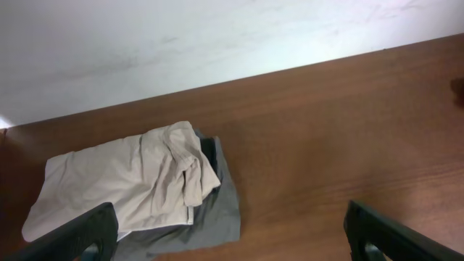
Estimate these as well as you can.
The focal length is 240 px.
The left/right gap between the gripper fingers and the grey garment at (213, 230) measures 3.4 cm left.
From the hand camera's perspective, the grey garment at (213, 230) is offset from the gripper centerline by 27.4 cm down.
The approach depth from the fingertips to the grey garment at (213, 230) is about 22.8 cm.
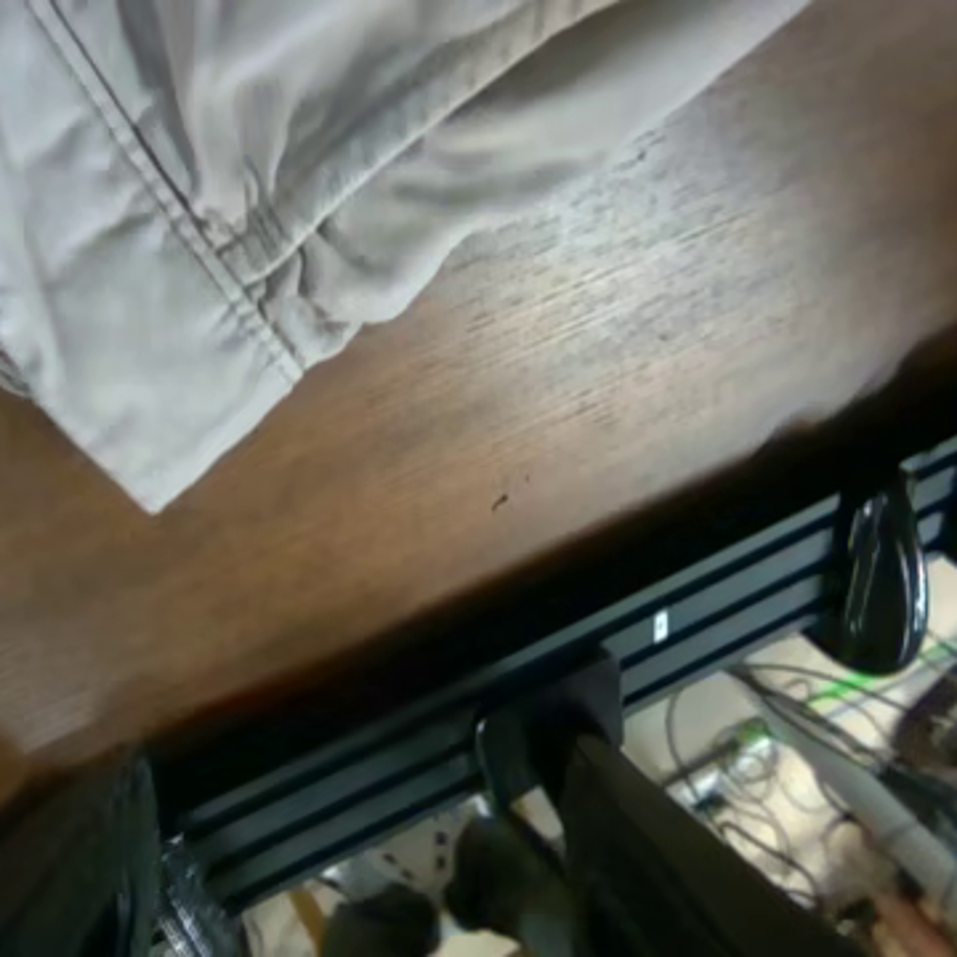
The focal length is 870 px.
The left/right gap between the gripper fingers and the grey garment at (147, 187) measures 3.4 cm left.
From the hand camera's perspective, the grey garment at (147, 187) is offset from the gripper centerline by 5.4 cm up.
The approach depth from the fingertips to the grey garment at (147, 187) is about 7.3 cm.
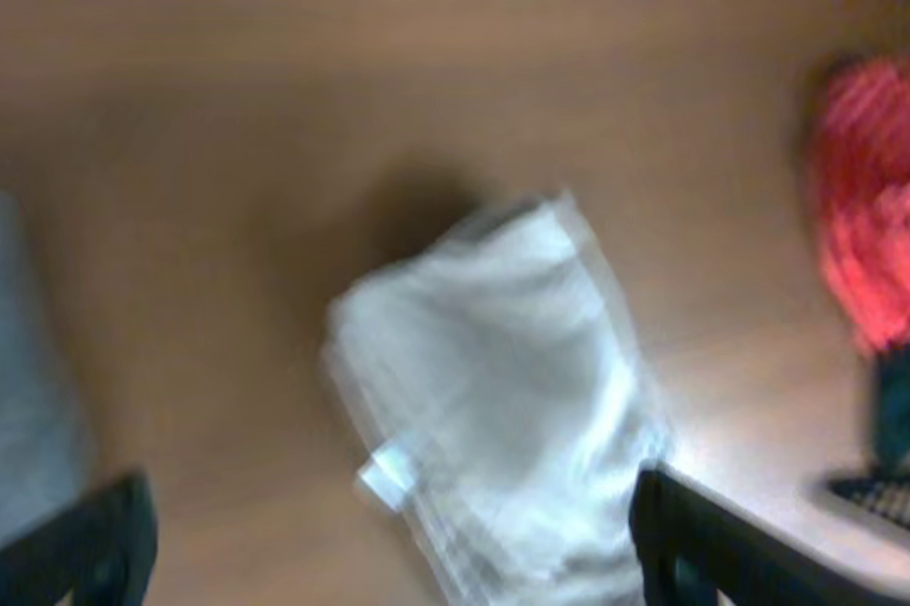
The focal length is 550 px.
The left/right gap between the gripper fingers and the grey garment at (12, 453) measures 19.0 cm left.
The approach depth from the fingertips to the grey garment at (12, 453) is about 13.6 cm.
